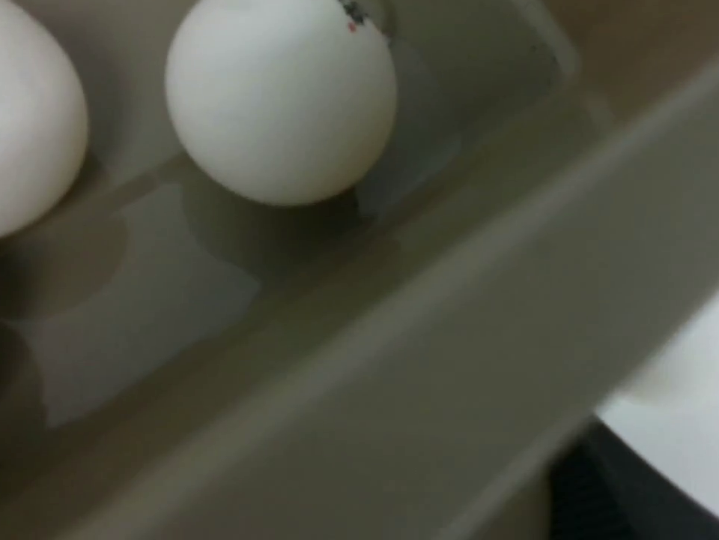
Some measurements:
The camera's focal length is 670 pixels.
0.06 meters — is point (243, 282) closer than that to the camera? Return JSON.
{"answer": false}

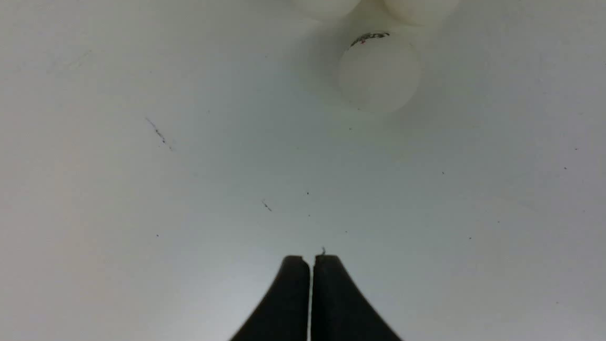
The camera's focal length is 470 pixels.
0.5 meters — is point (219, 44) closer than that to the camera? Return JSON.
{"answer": true}

